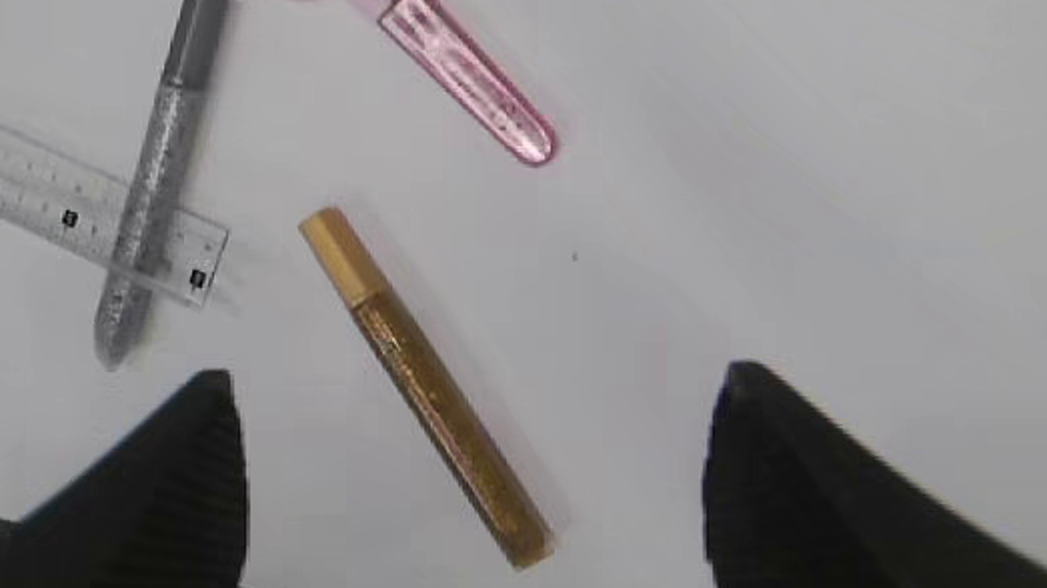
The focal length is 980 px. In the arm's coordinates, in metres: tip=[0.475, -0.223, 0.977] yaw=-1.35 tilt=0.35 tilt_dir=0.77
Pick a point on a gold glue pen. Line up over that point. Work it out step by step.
Gold glue pen: at (423, 387)
Where the gripper would land: (570, 189)
Offset right in the image ~ -0.045 m
Offset up in the image ~ -0.062 m
Image right, in the arm's axes = (cos(yaw), sin(yaw)) = (cos(-1.35), sin(-1.35)) = (0.219, -0.976)
Image up, in the arm's axes = (-sin(yaw), cos(yaw)) = (0.976, 0.219)
Move = offset right * image right + offset up * image up = -0.045 * (0.219, -0.976) + (-0.062) * (0.976, 0.219) = (-0.070, 0.030) m
New position = tip + move = (0.475, -0.223) + (-0.070, 0.030) = (0.405, -0.193) m
Length of the move = sqrt((-0.070)**2 + 0.030**2) = 0.076 m
Lined up already (within 0.02 m)? 0.076 >= 0.02, so no
